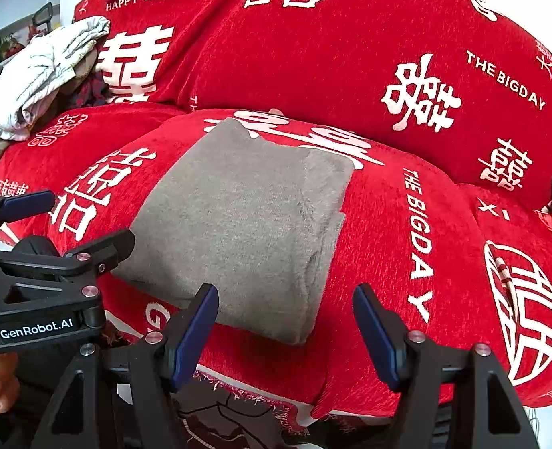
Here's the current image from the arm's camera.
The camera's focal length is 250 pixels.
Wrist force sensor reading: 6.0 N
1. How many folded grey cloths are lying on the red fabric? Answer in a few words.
Just one
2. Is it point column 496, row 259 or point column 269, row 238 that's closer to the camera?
point column 269, row 238
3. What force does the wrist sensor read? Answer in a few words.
6.0 N
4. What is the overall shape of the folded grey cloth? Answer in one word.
Rectangular
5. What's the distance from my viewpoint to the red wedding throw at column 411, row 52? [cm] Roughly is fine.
40 cm
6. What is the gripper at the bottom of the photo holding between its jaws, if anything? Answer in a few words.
Nothing, it is empty
